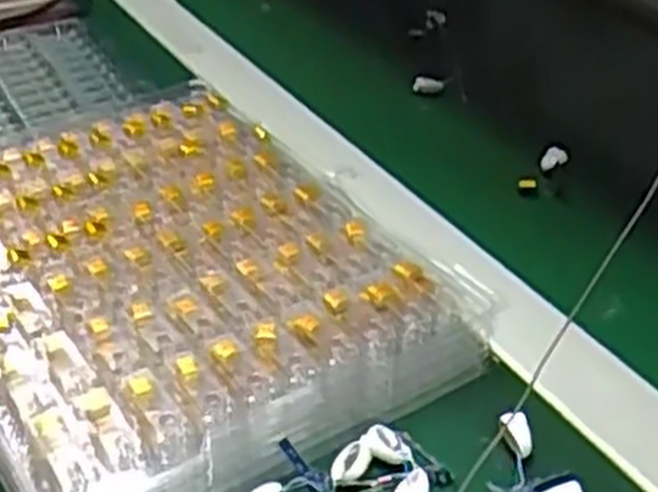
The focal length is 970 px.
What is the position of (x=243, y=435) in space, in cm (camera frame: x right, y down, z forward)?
(-3.1, 6.8, 35.0)

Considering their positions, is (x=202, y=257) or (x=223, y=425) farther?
(x=202, y=257)

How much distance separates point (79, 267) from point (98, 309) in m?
0.03

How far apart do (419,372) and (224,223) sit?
0.13m

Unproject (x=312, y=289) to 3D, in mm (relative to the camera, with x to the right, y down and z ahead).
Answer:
(-7, 18, 404)

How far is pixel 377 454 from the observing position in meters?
0.36

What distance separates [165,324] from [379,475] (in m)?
0.10

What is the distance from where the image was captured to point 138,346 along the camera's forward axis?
0.38 meters

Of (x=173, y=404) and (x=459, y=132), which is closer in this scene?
(x=173, y=404)

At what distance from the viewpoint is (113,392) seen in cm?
35.6

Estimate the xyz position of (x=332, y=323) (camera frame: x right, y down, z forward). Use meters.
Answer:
(0.001, 0.031, 0.387)

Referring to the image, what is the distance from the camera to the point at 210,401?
0.36 m

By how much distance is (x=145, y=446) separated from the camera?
0.34 metres

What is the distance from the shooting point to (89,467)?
1.091 ft

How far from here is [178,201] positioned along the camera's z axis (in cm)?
46.5

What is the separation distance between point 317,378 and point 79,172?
0.18 meters

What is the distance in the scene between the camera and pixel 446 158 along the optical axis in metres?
0.69

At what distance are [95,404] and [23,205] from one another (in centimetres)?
14.3

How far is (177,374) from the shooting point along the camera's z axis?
36.4 centimetres

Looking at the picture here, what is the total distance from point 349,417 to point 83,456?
0.331 feet

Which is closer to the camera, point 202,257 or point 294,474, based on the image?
point 294,474

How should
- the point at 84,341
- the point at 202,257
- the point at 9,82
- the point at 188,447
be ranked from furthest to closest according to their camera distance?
the point at 9,82, the point at 202,257, the point at 84,341, the point at 188,447

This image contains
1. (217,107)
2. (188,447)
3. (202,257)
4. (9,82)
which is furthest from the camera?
(9,82)
